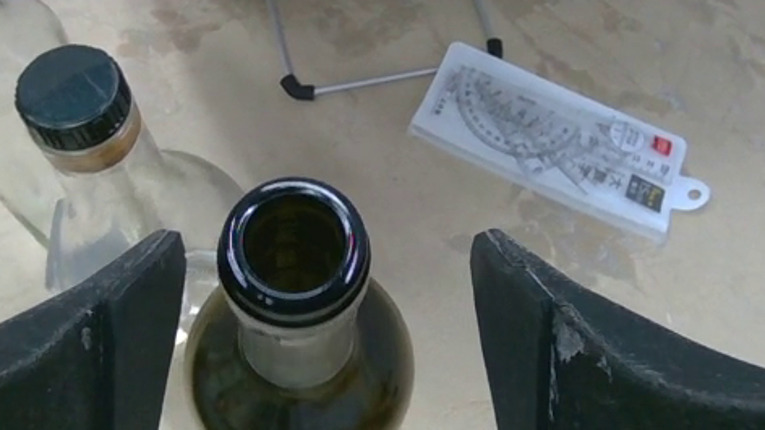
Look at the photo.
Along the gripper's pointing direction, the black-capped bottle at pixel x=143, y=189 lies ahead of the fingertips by 0.05 metres.
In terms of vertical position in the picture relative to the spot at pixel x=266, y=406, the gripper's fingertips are further up.
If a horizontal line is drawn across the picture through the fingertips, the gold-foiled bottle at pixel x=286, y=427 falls below it.
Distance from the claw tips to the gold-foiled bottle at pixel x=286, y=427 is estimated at 0.07 metres.
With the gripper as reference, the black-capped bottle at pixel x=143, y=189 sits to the left.
